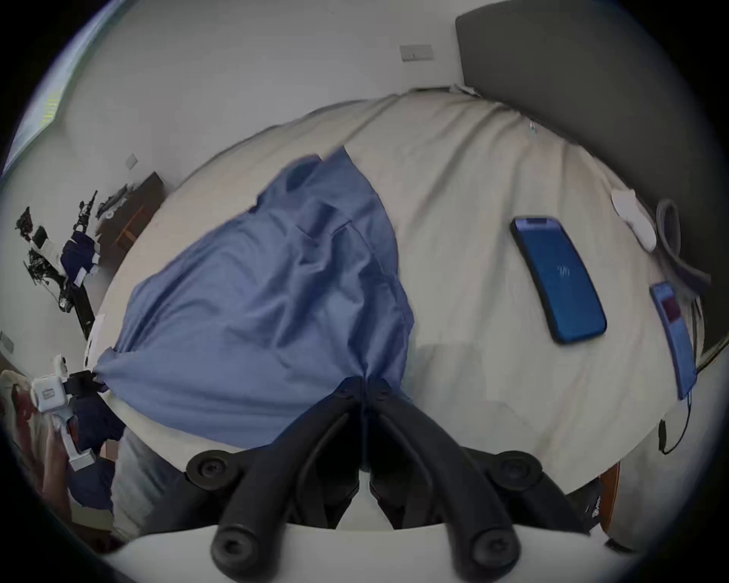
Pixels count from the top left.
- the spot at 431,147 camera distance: 34.5 centimetres.
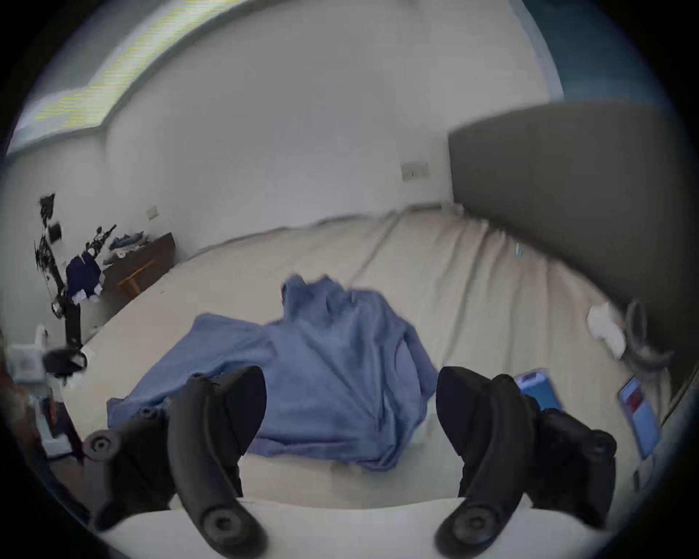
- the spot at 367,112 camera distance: 98.8 centimetres.
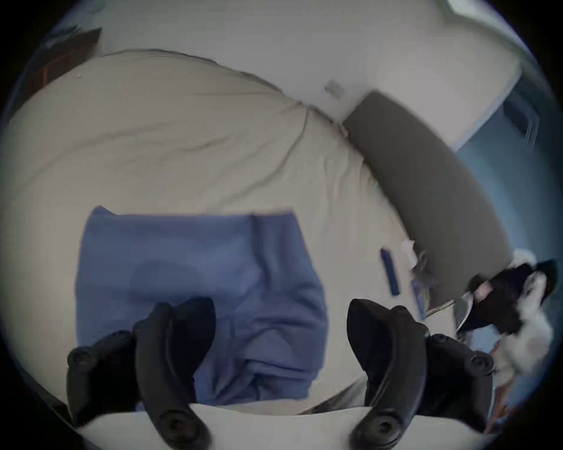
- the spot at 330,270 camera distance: 28.5 centimetres.
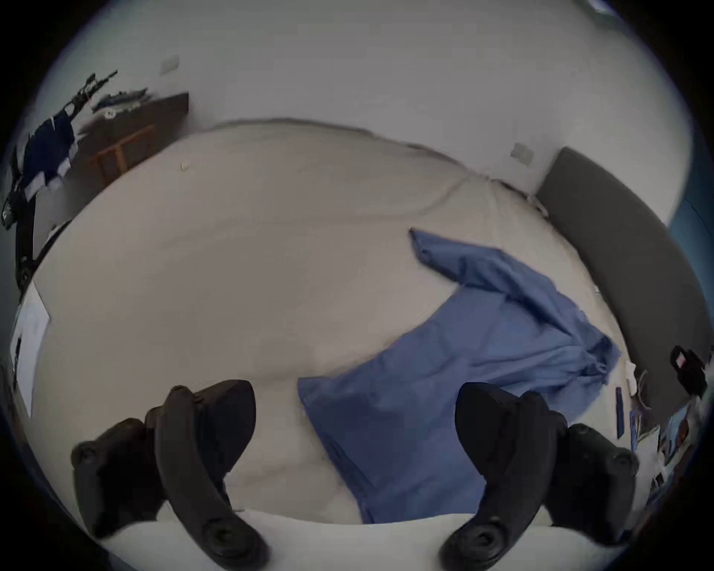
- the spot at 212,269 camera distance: 21.3 centimetres.
